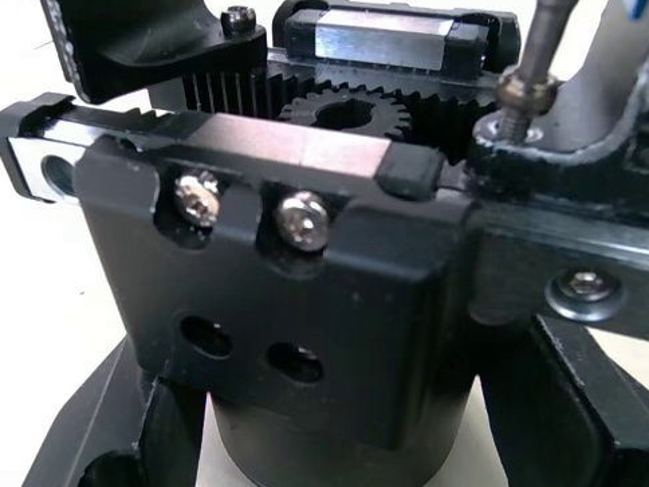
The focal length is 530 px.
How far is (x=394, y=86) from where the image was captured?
0.070 meters

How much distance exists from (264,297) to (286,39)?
0.042 m

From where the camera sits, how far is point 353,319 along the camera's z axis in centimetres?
4.9

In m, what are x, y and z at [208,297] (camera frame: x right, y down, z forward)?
(-0.012, 0.005, 0.052)

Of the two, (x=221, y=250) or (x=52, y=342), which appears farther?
(x=52, y=342)

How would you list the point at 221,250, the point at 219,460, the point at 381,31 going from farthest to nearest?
1. the point at 219,460
2. the point at 381,31
3. the point at 221,250

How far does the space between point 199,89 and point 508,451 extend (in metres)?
0.067

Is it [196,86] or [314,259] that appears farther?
[196,86]

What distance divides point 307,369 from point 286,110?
0.107 ft

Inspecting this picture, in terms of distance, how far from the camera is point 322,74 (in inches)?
2.86

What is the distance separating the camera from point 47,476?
5.4 cm

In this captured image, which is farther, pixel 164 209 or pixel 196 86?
pixel 196 86

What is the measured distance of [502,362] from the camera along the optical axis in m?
0.076

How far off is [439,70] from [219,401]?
5.6 cm

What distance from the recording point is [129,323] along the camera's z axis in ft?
0.186

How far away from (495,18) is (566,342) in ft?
0.143

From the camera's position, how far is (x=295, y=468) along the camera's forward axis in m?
0.077

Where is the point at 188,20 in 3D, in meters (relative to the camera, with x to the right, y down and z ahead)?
(-0.019, -0.031, 0.073)

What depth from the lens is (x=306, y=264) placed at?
5.0 centimetres

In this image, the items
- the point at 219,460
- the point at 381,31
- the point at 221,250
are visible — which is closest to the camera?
the point at 221,250

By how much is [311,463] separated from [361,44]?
59mm

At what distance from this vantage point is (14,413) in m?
0.102

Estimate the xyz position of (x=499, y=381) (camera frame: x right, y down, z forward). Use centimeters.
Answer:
(2.6, 2.0, 7.7)
